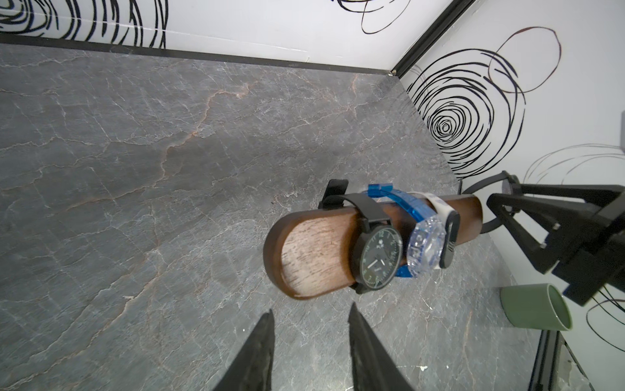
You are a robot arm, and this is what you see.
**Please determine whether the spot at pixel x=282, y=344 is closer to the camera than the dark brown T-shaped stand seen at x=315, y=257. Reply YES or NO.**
NO.

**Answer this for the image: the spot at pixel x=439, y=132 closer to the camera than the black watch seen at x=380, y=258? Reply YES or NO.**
NO.

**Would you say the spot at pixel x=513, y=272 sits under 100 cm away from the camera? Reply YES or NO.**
YES.

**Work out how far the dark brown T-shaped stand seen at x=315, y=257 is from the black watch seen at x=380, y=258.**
Roughly 45 mm.

